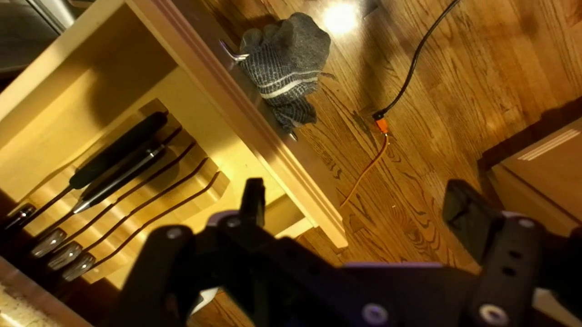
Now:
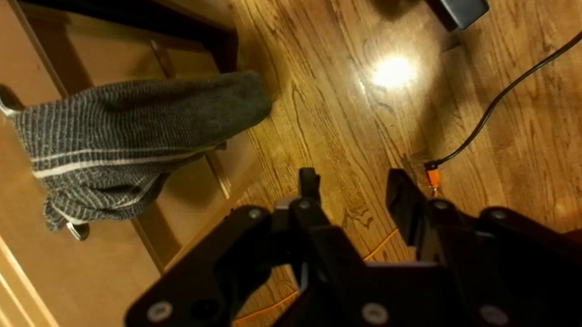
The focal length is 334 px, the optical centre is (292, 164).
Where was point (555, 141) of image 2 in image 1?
[475, 70]
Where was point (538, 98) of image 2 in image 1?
[453, 37]
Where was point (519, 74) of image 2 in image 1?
[433, 21]
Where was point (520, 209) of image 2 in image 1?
[458, 133]
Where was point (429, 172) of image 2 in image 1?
[378, 122]
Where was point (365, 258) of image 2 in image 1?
[343, 203]
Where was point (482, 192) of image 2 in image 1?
[425, 127]
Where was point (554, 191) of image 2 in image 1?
[482, 112]
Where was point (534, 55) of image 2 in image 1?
[442, 1]
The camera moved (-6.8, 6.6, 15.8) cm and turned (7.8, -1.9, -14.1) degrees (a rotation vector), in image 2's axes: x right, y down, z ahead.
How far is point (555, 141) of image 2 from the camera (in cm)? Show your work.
Same point in image 1: (475, 70)
Lens distortion: small
Corrected for the turn = (475, 70) rotated by (-7.8, 1.9, 14.1) degrees = (498, 164)
Disparity in x = 498 - 555 = -57 px
Pixels from centre = 498 - 292 = 206 px
Depth = (focal length × move right - pixels from centre × move ahead) / disparity = (334 × (-6.8) - 206 × 15.8) / (-57) = (-2271.2 - 3254.8) / (-57) = -5526 / (-57) = 96.9 cm
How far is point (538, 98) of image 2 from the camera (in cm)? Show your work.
Same point in image 1: (453, 37)
Lens distortion: small
Corrected for the turn = (453, 37) rotated by (-7.8, 1.9, 14.1) degrees = (482, 128)
Disparity in x = 482 - 538 = -56 px
Pixels from centre = 482 - 292 = 190 px
Depth = (focal length × move right - pixels from centre × move ahead) / disparity = (334 × (-6.8) - 190 × 15.8) / (-56) = (-2271.2 - 3002) / (-56) = -5273.2 / (-56) = 94.2 cm
